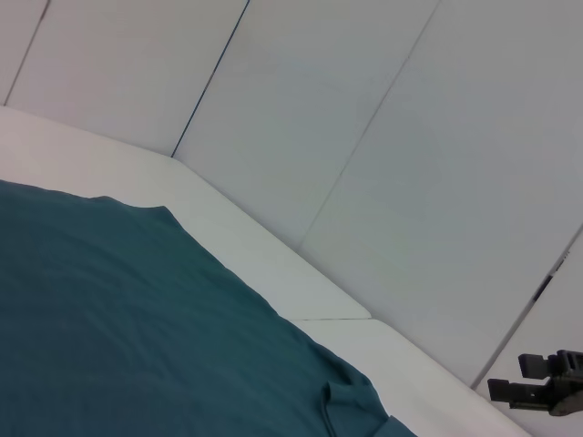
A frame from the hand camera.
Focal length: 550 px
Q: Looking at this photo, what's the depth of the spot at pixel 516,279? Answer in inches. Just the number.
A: 33.0
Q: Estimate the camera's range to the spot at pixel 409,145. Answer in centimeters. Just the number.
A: 96.7
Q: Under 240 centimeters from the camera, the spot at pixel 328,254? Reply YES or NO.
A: YES
